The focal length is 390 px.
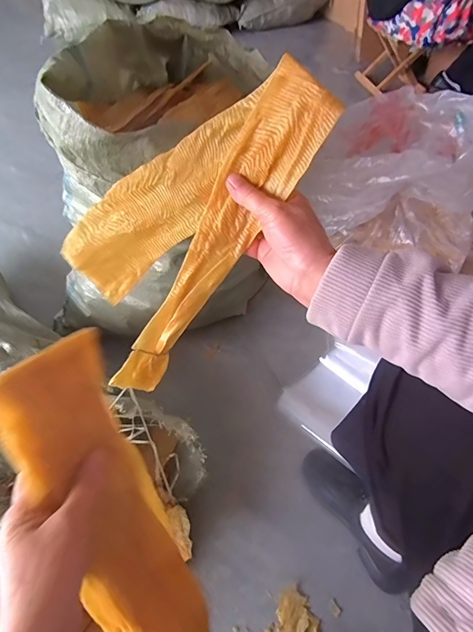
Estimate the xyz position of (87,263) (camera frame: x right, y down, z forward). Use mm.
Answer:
(-153, -53, 394)

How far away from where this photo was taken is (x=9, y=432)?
260 mm

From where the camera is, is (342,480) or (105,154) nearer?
(105,154)

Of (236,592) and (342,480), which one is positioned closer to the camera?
(236,592)

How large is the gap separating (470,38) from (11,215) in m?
1.78

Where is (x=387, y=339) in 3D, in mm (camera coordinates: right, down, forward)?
(125, 20, 319)

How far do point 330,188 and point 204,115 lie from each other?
0.29 metres

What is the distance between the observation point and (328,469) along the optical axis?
0.72 m

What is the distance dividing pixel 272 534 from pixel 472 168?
0.75 metres

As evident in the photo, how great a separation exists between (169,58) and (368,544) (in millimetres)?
940

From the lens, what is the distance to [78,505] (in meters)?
0.28

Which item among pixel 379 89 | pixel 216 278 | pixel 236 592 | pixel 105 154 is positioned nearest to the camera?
pixel 216 278

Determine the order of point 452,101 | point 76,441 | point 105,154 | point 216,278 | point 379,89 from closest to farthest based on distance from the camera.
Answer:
point 76,441, point 216,278, point 105,154, point 452,101, point 379,89

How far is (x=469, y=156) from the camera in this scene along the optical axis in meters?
0.67

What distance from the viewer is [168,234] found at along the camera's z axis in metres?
0.39

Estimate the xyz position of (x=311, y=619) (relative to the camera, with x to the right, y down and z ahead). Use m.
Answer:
(0.120, 0.486, 0.619)

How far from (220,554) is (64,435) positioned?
1.645ft

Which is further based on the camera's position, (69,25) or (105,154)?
(69,25)

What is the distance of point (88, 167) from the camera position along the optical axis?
523mm

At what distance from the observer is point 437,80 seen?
1.71 meters

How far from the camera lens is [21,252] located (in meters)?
1.12

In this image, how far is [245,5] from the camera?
2.20 m

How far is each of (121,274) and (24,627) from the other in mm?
289
